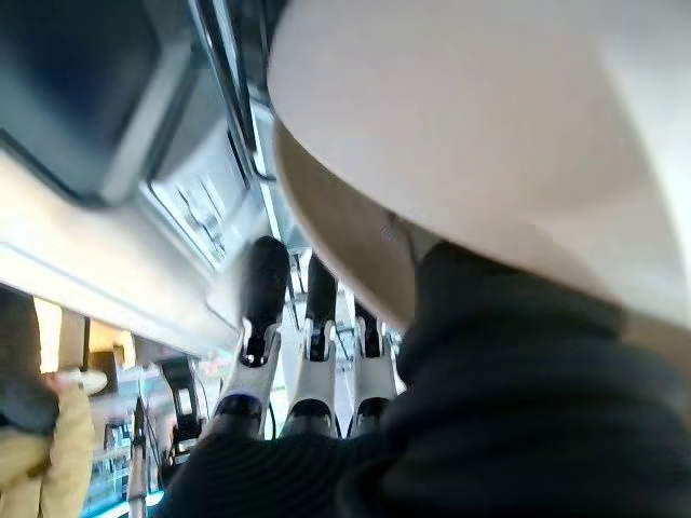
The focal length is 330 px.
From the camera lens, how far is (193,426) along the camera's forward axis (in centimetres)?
187.0

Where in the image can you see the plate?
(474, 139)
